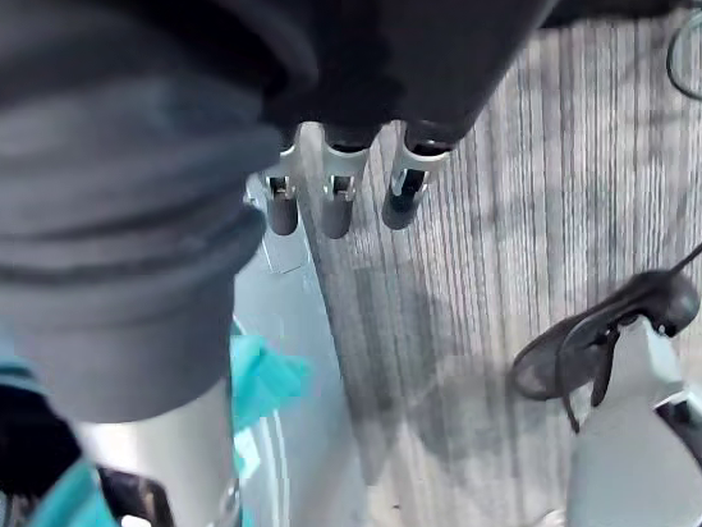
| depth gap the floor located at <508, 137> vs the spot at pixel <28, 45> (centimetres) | 36.2 |
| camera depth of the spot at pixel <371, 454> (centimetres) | 55.0 |
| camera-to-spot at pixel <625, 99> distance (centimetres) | 35.9 |
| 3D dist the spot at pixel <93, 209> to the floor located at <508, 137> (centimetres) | 41.5 |
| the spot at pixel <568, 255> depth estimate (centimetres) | 40.5 |
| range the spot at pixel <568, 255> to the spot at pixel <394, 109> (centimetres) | 39.2 |
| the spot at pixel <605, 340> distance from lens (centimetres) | 40.2 |
